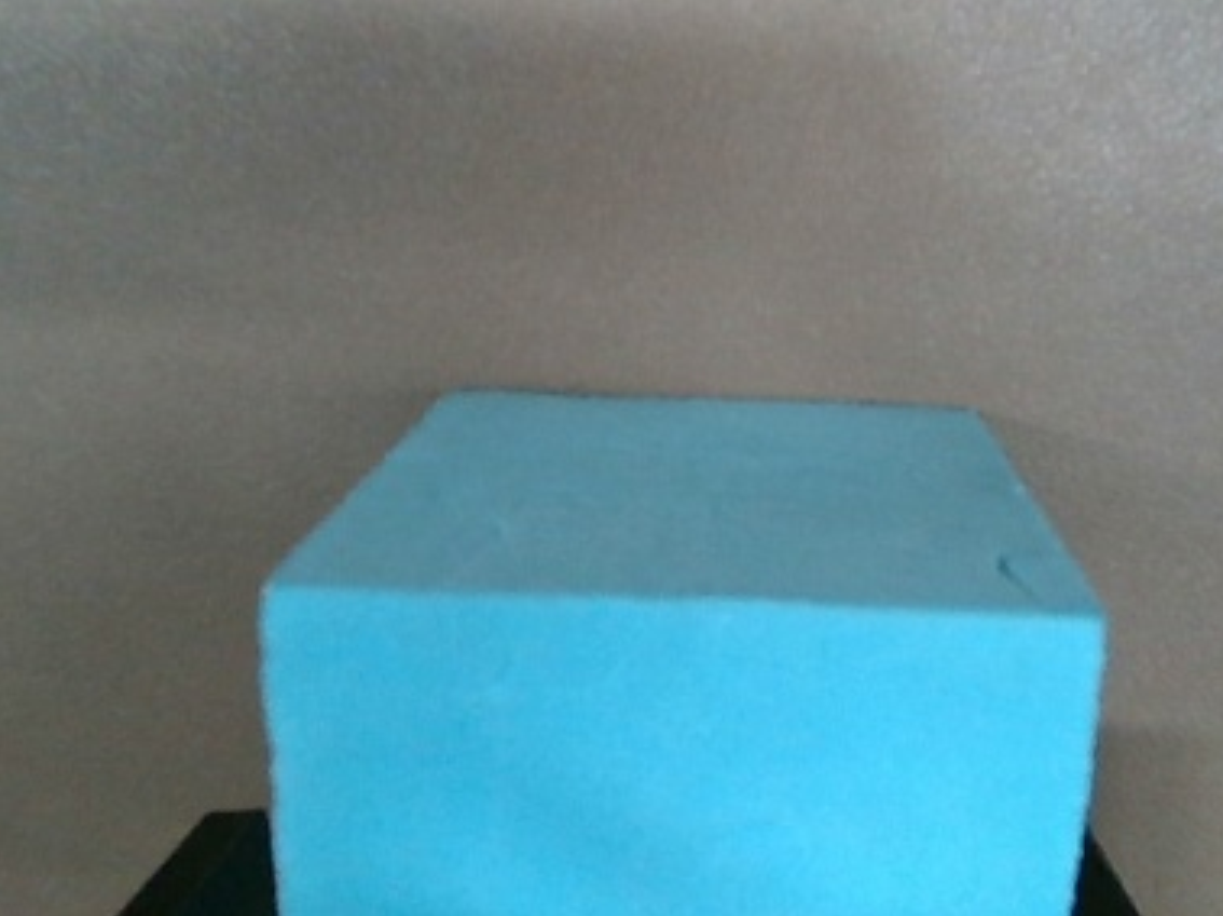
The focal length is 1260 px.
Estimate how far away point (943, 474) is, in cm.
12.1
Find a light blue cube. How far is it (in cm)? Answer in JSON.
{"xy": [681, 713], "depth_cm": 9.1}
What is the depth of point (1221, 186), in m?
0.138
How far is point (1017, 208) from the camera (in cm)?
14.0
